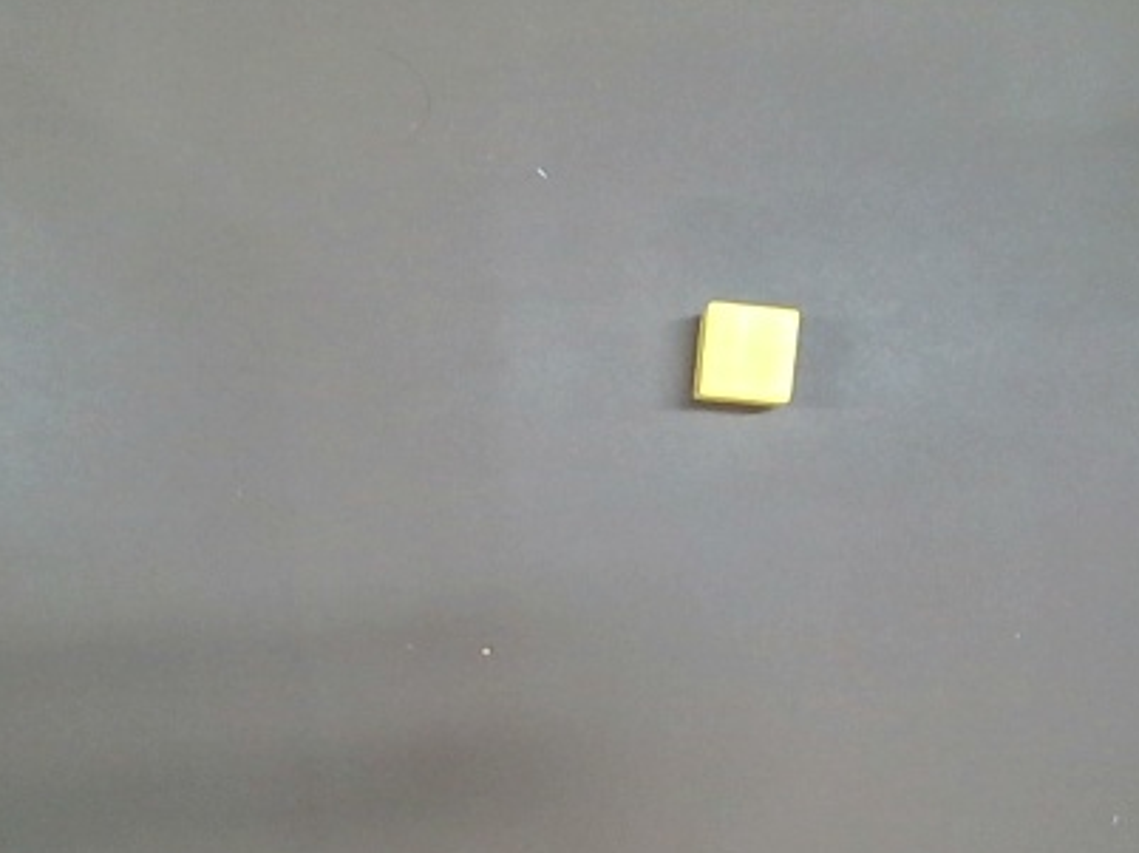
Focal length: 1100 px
1. The yellow block — depth? Write numbers in words.
Five hundred eighty millimetres
2. Confirm or deny: the yellow block is wider than 100 millimetres. Write 1 for yes and 0 for no.
0
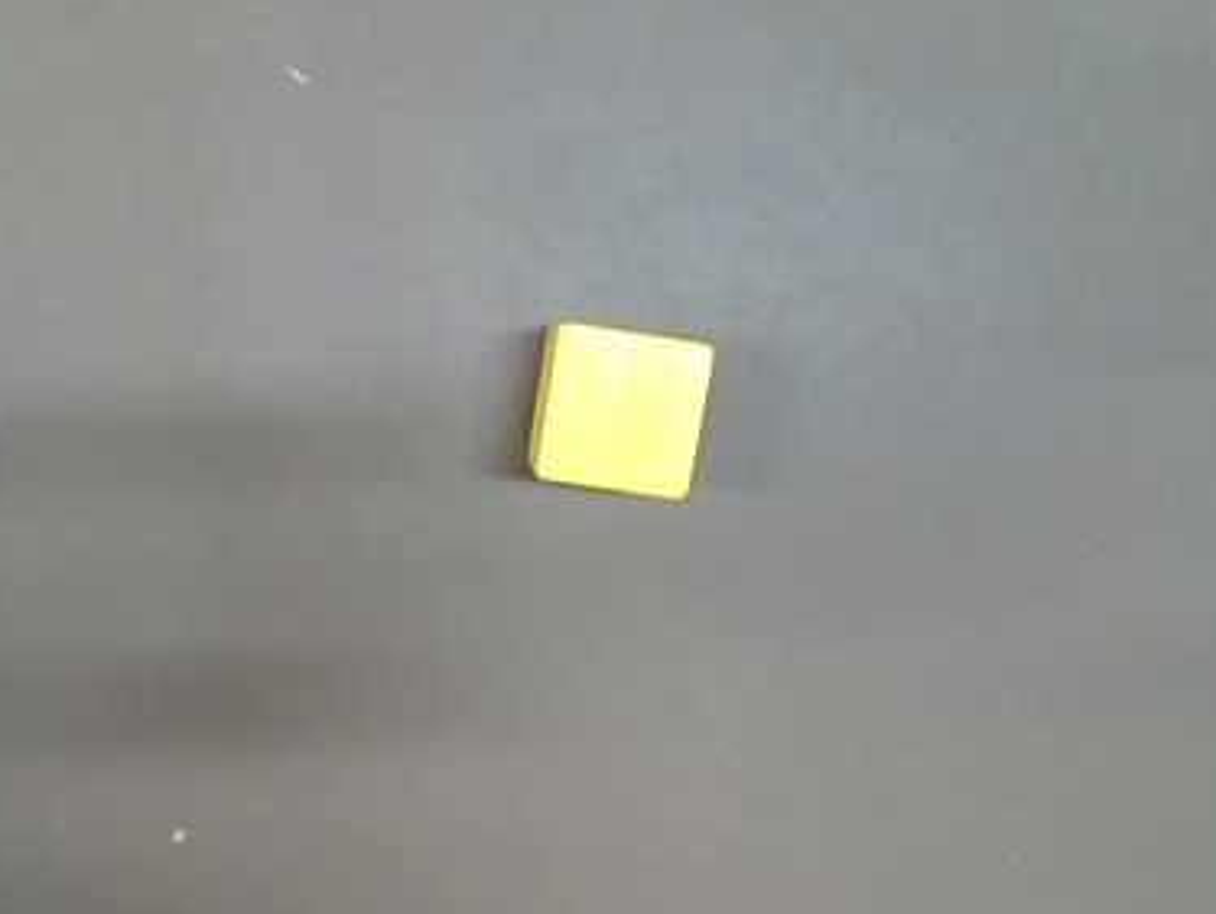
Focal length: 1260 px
3. The yellow block — depth? Write numbers in words.
Three hundred ninety-three millimetres
